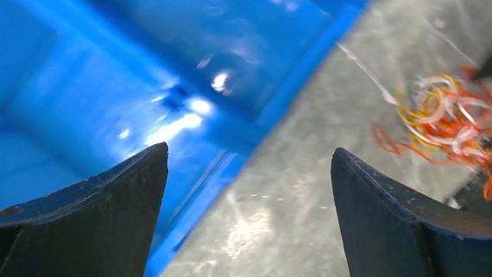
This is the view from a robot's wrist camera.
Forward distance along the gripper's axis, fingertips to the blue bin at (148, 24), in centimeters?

The axial distance from the jaws to the blue bin at (148, 24) is 19.4 cm.

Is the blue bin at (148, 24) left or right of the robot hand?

In this image, the blue bin at (148, 24) sits on the gripper's left.

